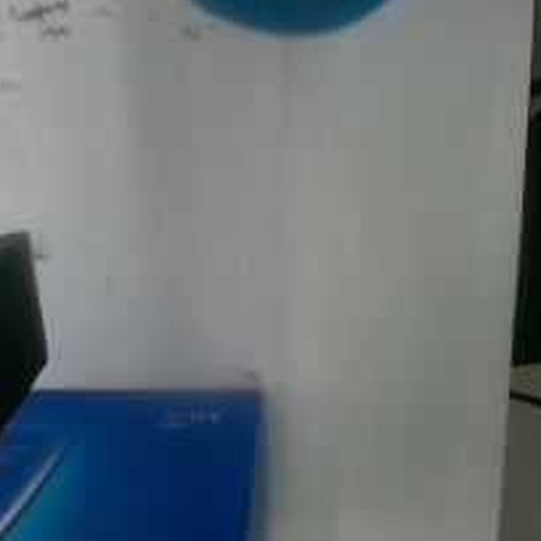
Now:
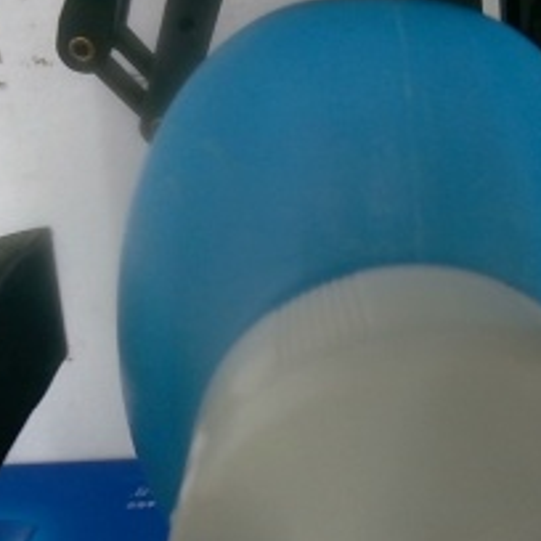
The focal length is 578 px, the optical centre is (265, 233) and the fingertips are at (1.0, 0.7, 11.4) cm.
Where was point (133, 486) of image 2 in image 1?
[163, 411]
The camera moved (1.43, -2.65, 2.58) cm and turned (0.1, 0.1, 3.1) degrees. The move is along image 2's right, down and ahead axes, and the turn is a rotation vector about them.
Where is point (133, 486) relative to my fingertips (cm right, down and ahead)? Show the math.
Same point in image 1: (163, 411)
Lens distortion: small
With the camera's turn undone = (163, 411) rotated by (-0.1, -0.1, -3.1) degrees = (172, 417)
Shift in y = 417 - 486 = -69 px
Pixels from centre = 417 - 233 = 184 px
Depth = (focal length * move down - pixels from centre * move ahead) / shift = (578 * (-2.65) - 184 * 2.58) / (-69) = (-1531.7 - 474.72) / (-69) = -2006.42 / (-69) = 29.1 cm
Right of the camera = (x - centre x) * depth / focal length = (133 - 265) * 29.1 / 578 = -6.6 cm
Down from the camera = (y - centre y) * depth / focal length = (486 - 233) * 29.1 / 578 = 12.7 cm
Offset = (right, down, depth) - fingertips = (-6.6, 12.7, 29.1) - (1.0, 0.7, 11.4) = (-7.6, 12.0, 17.7) cm
Between the fingers? no
